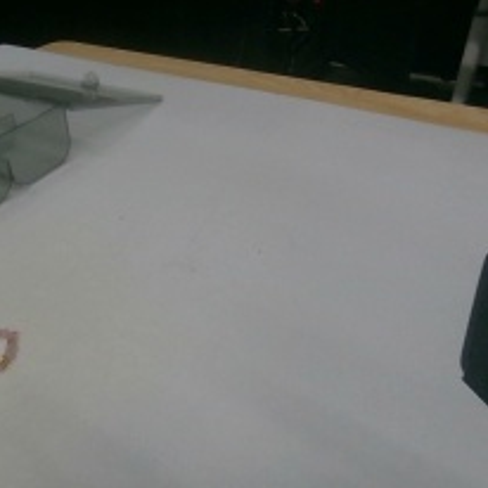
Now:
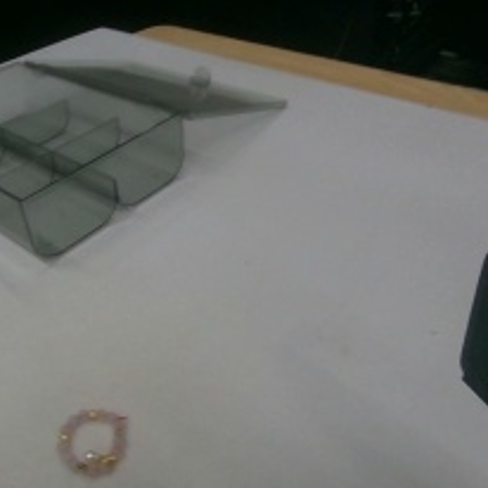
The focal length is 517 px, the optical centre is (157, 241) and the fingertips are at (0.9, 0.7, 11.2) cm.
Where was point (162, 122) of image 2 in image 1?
[45, 111]
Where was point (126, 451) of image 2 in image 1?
[17, 354]
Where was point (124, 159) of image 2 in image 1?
[16, 146]
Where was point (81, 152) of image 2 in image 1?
out of view
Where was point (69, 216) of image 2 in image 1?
out of view
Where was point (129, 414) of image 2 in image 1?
[20, 330]
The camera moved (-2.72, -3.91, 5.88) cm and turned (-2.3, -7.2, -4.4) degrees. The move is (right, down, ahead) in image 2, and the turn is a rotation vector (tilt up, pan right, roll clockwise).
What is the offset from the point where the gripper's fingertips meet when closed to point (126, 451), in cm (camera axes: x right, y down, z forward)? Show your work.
In image 1: (17, 354)
Lens distortion: small
With the camera's turn undone = (17, 354) rotated by (2.3, 7.2, 4.4) degrees = (78, 322)
Shift in y = 322 - 451 = -129 px
Pixels from centre = 322 - 241 = 81 px
Depth = (focal length * move down - pixels from centre * move ahead) / shift = (517 * (-3.91) - 81 * 5.88) / (-129) = (-2021.47 - 476.28) / (-129) = -2497.75 / (-129) = 19.4 cm
Right of the camera = (x - centre x) * depth / focal length = (126 - 157) * 19.4 / 517 = -1.2 cm
Down from the camera = (y - centre y) * depth / focal length = (451 - 241) * 19.4 / 517 = 7.9 cm
Offset = (right, down, depth) - fingertips = (-1.2, 7.9, 19.4) - (0.9, 0.7, 11.2) = (-2.1, 7.2, 8.2) cm
If I closed now, would that point be between the fingertips? no
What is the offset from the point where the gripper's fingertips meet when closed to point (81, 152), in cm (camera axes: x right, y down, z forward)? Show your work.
In image 1: out of view, so can't triangulate
Depth ~ 34.8 cm
Right of the camera = (x - centre x) * depth / focal length = (81 - 157) * 34.8 / 517 = -5.1 cm
Down from the camera = (y - centre y) * depth / focal length = (152 - 241) * 34.8 / 517 = -6.0 cm
Offset = (right, down, depth) - fingertips = (-5.1, -6.0, 34.8) - (0.9, 0.7, 11.2) = (-6.0, -6.7, 23.6) cm
If I closed now, would that point be between the fingertips? no
